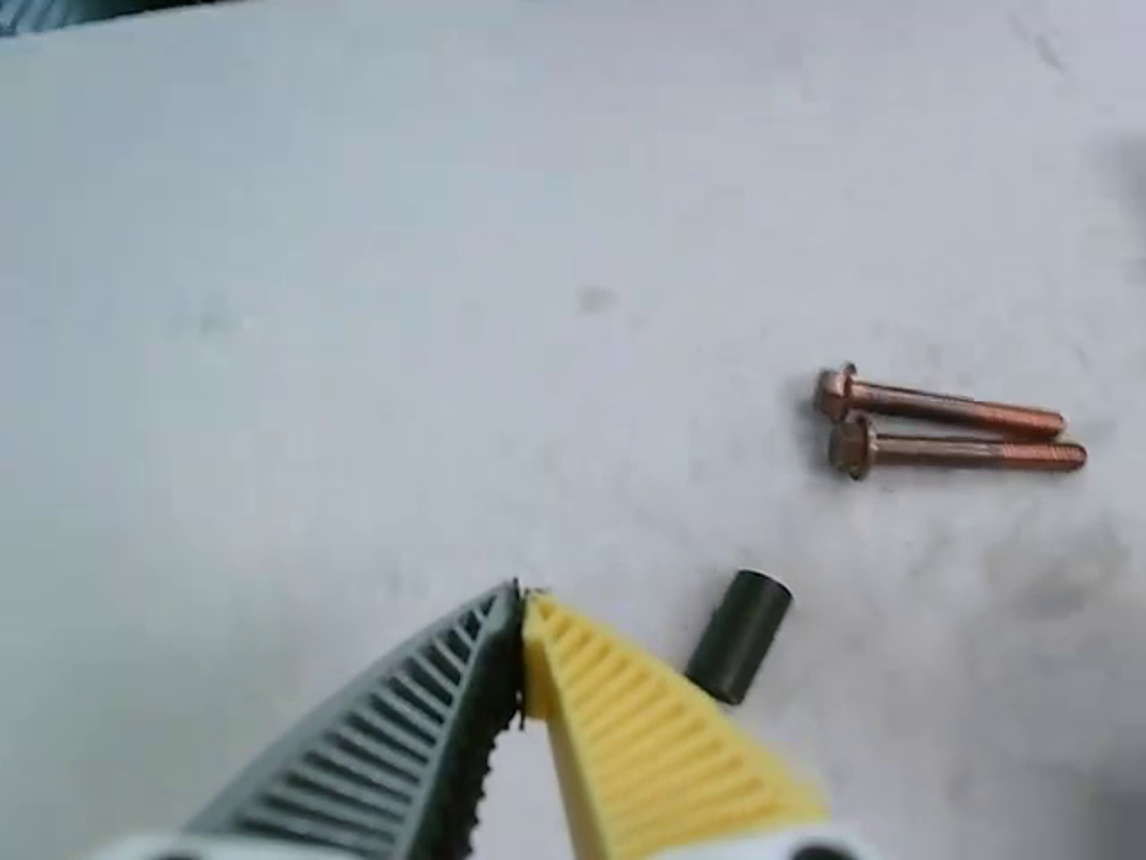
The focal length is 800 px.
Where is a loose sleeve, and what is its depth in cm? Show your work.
Pixel: (738, 635)
Edge pixels: (709, 621), (767, 650)
Span in the image = √((767 - 709)² + (650 - 621)²) = 65 px
Actual span ≈ 1.7 cm
Distance = focal length × actual span / span in the image = 800 × 1.7 / 65 = 20.9 cm
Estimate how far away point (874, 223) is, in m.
0.30
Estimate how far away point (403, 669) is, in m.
0.10
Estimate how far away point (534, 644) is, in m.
0.11
